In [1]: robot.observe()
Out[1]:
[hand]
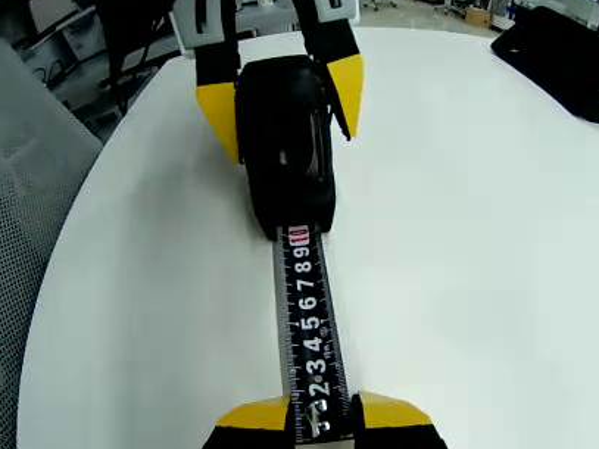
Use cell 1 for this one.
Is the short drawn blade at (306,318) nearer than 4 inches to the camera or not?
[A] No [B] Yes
[A]
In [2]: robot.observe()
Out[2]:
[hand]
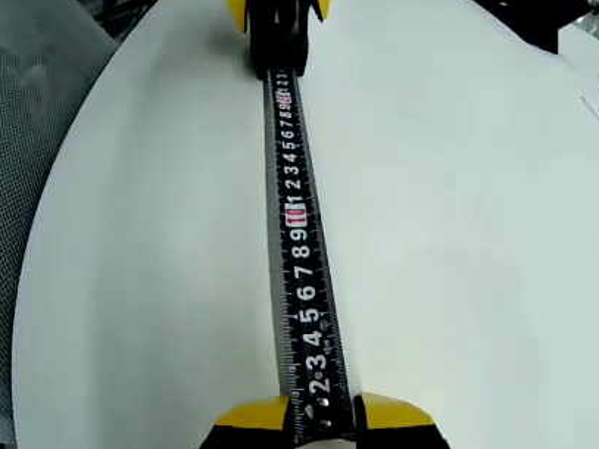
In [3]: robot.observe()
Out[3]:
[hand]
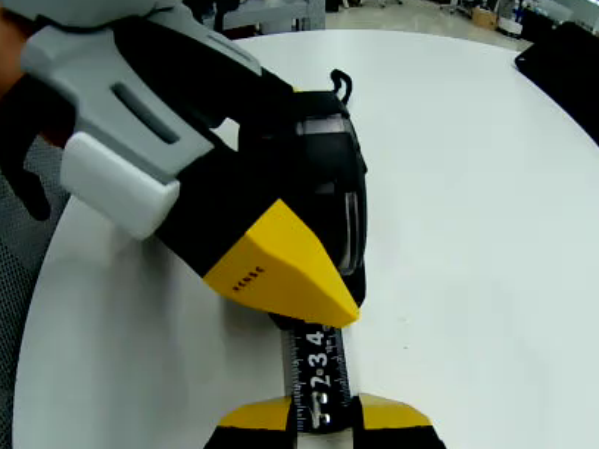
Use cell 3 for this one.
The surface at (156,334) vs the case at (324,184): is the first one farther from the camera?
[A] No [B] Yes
[B]
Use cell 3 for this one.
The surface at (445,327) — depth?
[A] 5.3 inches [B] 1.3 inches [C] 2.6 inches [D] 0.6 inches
[A]
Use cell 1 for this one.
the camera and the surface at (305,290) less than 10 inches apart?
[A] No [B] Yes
[B]
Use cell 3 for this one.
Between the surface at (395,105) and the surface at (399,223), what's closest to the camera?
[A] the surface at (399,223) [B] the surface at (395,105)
[A]
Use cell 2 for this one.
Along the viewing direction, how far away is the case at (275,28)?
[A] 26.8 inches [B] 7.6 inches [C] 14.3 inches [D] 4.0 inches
[B]
